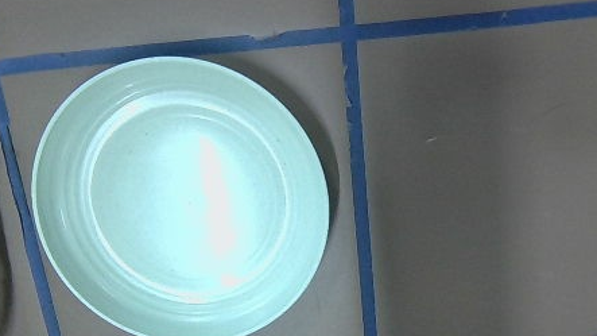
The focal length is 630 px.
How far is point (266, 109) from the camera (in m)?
0.41
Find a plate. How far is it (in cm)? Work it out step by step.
Pixel: (181, 197)
Edges: (36, 221), (323, 180)
Span in pixels = √((323 - 36)² + (221 - 180)²) = 290 px
Actual span ≈ 19.6 cm
Distance = focal length · actual span / span in pixels = 630 · 19.6 / 290 = 42.6 cm
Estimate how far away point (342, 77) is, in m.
0.41
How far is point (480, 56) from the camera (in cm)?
40.8
